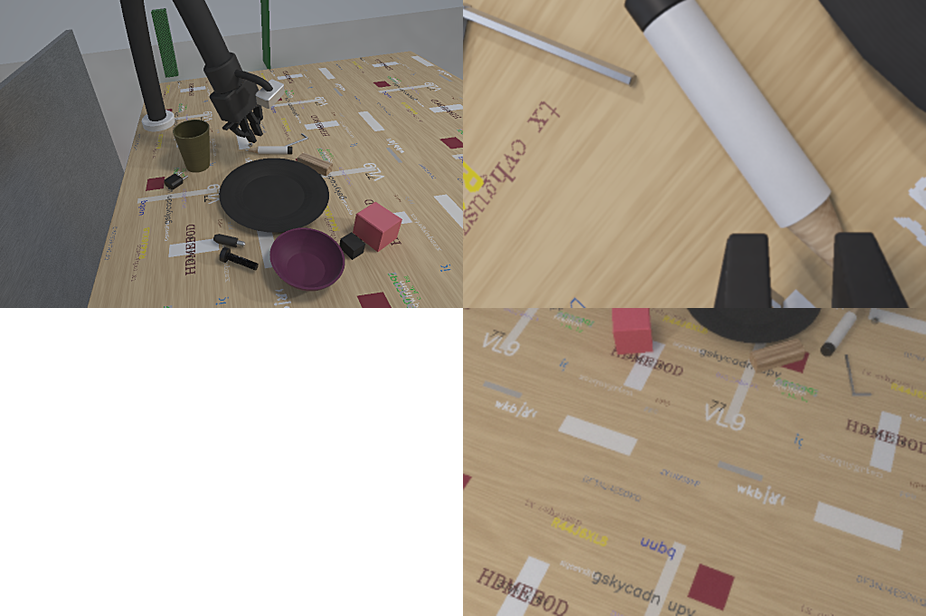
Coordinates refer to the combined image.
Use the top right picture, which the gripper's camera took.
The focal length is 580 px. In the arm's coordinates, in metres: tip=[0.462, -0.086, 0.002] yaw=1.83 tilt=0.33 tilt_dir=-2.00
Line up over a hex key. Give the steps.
Hex key: pixel (528, 38)
Going straight down, the gripper lands at: (819, 220)
Error right in the image: about -0.096 m
Error up in the image: about 0.048 m
Image right, in the arm's axes = (cos(yaw), sin(yaw)) = (cos(1.83), sin(1.83)) = (-0.256, 0.967)
Image up, in the arm's axes = (-sin(yaw), cos(yaw)) = (-0.967, -0.256)
Move = error right * image right + error up * image up = -0.096 * (-0.256, 0.967) + 0.048 * (-0.967, -0.256) = (-0.022, -0.105) m
Goal = tip + move = (0.462, -0.086) + (-0.022, -0.105) = (0.440, -0.191) m
Length of the move = sqrt((-0.022)^2 + (-0.105)^2) = 0.107 m
Lined up already (within 0.02 m)? 0.107 >= 0.02, so no
